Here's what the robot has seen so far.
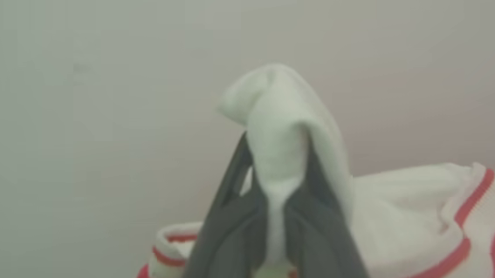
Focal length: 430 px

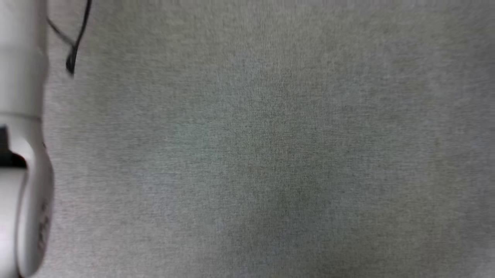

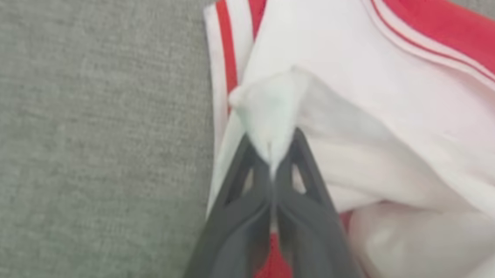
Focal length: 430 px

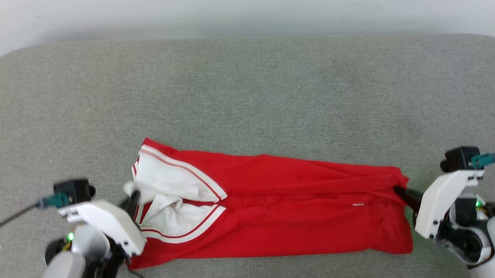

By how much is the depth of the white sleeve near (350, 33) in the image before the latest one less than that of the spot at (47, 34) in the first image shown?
4.8 in

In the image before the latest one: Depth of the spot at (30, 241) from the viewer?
approximately 4.8 in

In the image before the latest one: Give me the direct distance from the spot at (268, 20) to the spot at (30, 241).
approximately 3.8 in

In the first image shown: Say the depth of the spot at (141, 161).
approximately 12.4 in

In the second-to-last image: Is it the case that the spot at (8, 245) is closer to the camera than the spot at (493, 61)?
yes

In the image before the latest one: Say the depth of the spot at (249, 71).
approximately 5.4 in

